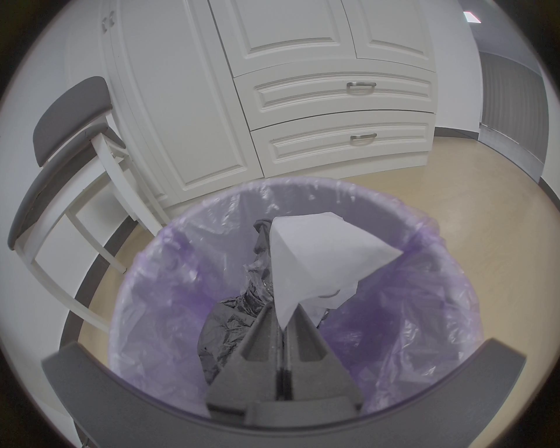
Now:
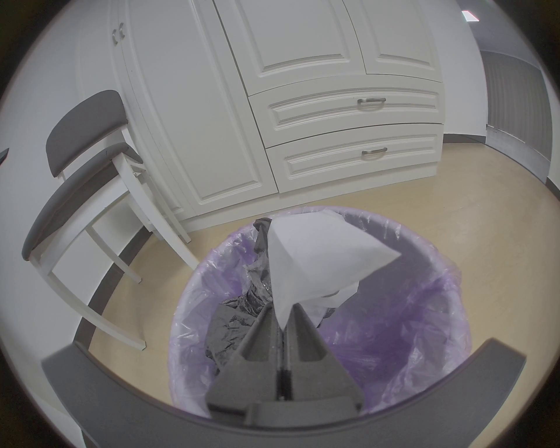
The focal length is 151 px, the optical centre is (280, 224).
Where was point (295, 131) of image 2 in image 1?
[281, 113]
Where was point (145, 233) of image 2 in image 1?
[131, 223]
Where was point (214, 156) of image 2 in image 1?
[198, 140]
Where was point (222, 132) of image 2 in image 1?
[206, 114]
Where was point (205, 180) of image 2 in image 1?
[188, 165]
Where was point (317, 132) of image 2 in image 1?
[304, 114]
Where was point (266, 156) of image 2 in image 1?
[251, 139]
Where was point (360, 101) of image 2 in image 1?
[349, 85]
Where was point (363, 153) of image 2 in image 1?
[352, 138]
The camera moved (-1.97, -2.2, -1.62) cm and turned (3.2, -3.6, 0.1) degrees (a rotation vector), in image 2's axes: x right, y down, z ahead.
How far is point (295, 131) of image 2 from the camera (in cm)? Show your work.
Match in image 1: (281, 113)
Lens distortion: too large to triangulate
Estimated depth ≈ 45.2 cm
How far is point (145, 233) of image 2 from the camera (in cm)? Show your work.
Match in image 1: (131, 223)
Lens distortion: too large to triangulate
Estimated depth ≈ 84.8 cm
